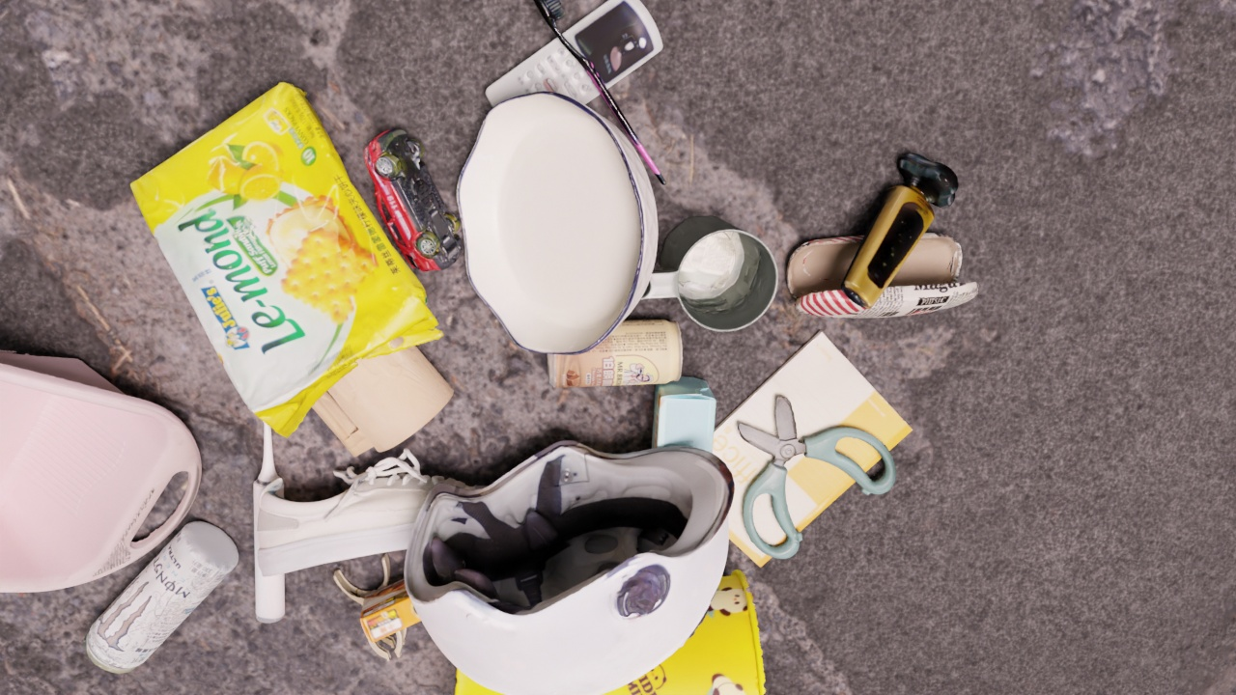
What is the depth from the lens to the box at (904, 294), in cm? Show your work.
Opposite edges: (790, 290), (977, 283)
True span across the line of sight ≈ 16.6 cm
Span in the image = √((977 − 790)² + (290 − 283)²) = 187 px
Focal length ≈ 890 px
Distance = focal length × true span / span in the image = 890 × 16.6 / 187 = 79.0 cm
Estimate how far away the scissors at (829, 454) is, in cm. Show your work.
Opposite edges: (780, 394), (780, 559)
True span across the line of sight ≈ 16.0 cm
Span in the image = 559 − 394 = 165 px
Distance = focal length × true span / span in the image = 890 × 16.0 / 165 = 86.3 cm
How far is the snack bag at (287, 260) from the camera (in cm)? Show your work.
Opposite edges: (202, 135), (350, 372)
True span across the line of sight ≈ 21.7 cm
Span in the image = √((350 − 202)² + (372 − 135)²) = 279 px
Distance = focal length × true span / span in the image = 890 × 21.7 / 279 = 69.2 cm
